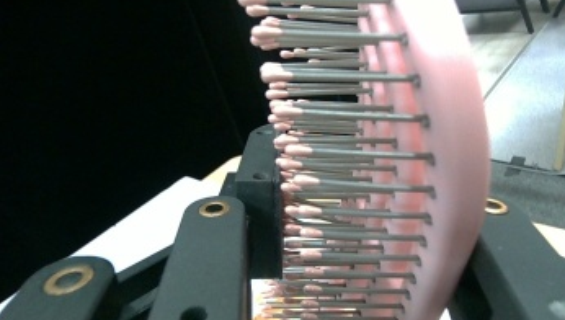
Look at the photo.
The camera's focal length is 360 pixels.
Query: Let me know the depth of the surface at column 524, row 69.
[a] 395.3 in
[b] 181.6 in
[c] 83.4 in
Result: c
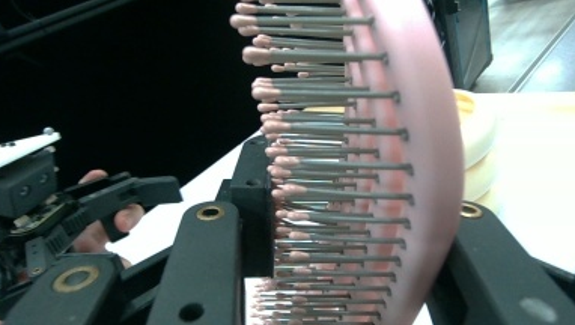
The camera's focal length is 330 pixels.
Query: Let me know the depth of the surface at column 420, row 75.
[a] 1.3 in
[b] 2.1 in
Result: b
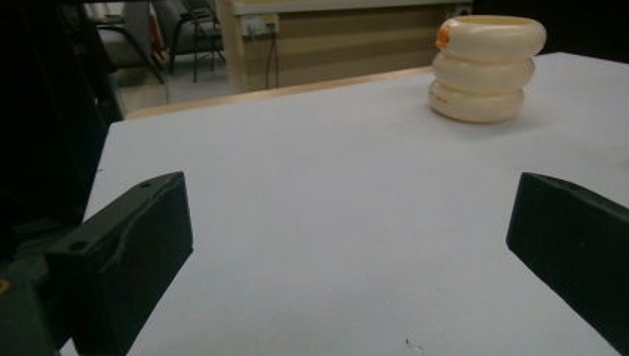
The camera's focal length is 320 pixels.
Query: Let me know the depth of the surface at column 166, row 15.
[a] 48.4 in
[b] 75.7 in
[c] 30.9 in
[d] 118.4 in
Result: d
